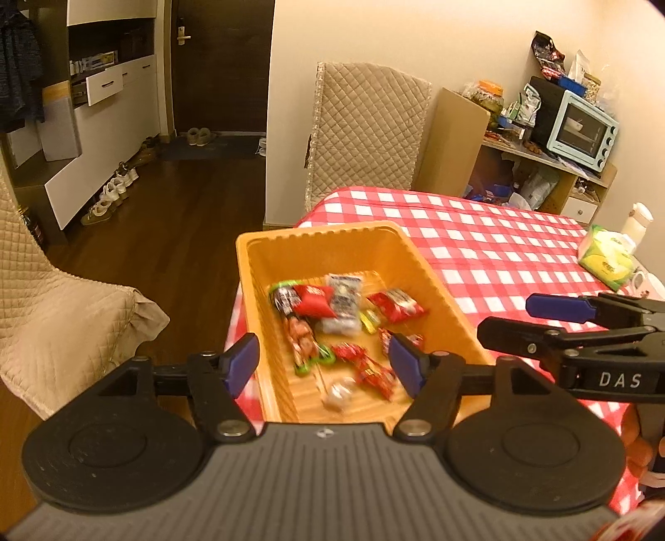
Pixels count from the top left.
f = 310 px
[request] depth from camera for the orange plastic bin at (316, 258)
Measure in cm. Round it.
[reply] Around 40cm
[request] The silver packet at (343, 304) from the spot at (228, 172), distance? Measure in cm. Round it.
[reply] Around 211cm
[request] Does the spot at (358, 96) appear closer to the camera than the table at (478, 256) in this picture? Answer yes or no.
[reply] No
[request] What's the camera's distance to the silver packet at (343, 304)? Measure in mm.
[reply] Around 359mm
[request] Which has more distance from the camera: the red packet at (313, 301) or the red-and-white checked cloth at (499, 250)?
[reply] The red-and-white checked cloth
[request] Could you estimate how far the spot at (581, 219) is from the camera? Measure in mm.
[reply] Around 1166mm
